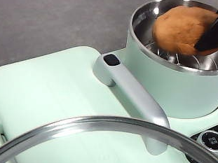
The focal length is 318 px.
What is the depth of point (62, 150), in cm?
34.0
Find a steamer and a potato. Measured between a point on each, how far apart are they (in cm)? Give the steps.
Steamer: at (184, 87), depth ≈ 38.1 cm
Potato: at (184, 26), depth ≈ 40.5 cm
Difference in the image plane ≈ 8.1 cm
Depth difference = 40.5 - 38.1 = 2.4 cm
Total distance = √(difference in the image plane² + depth difference²) = √(8.1² + 2.4²) = 8.4 cm
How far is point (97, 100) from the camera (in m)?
0.39
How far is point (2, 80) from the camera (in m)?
0.40
